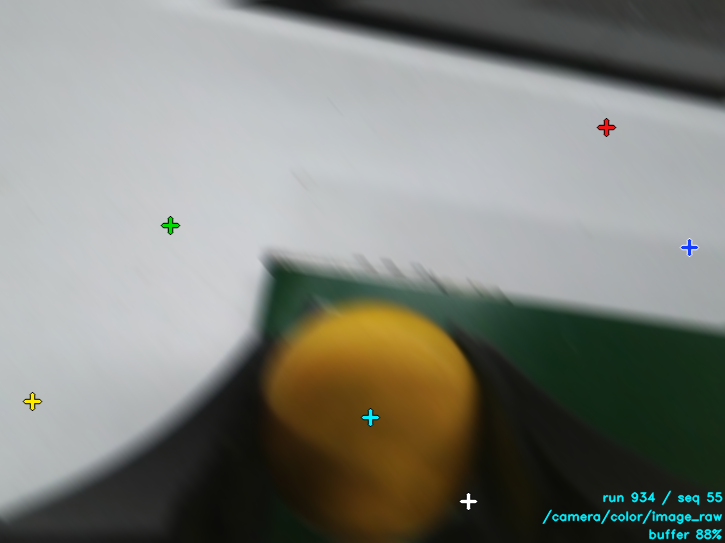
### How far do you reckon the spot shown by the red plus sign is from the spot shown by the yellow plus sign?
15.0in

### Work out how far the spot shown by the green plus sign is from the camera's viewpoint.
12.6in

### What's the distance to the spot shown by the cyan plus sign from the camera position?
3.8in

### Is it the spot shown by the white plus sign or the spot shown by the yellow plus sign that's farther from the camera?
The spot shown by the yellow plus sign

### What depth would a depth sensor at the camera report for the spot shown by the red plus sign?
14.9in

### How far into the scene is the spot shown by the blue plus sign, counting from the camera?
14.1in

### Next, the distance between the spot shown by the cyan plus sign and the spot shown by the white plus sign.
1.2in

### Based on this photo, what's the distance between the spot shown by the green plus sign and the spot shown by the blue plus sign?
12.6in

